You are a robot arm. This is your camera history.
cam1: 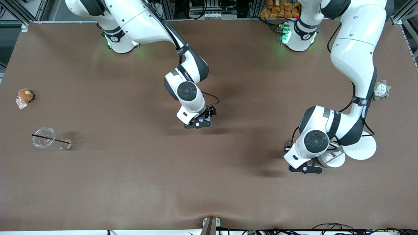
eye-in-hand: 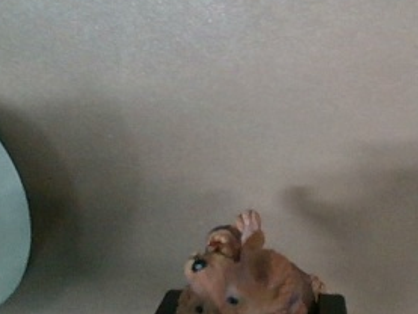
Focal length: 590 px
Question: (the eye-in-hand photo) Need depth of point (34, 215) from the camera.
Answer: 0.259 m

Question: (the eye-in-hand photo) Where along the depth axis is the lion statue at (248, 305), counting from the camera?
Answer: 0.132 m

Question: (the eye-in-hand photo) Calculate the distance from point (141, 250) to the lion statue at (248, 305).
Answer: 0.119 m

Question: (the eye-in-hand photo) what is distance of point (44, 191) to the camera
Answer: 0.253 m

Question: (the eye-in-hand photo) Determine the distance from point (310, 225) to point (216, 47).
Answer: 0.074 m

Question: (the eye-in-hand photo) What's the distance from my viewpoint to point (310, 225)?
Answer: 0.216 m

